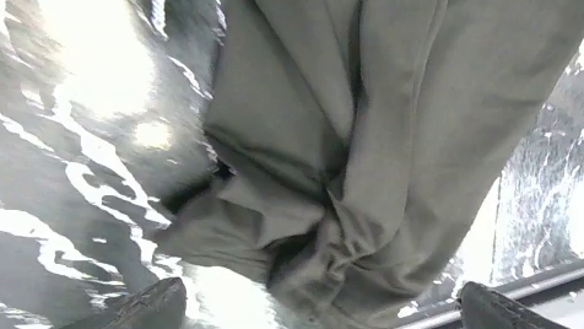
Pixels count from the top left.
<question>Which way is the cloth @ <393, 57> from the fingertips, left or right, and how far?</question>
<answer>3.0 cm right</answer>
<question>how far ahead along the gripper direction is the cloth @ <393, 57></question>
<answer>12.2 cm</answer>
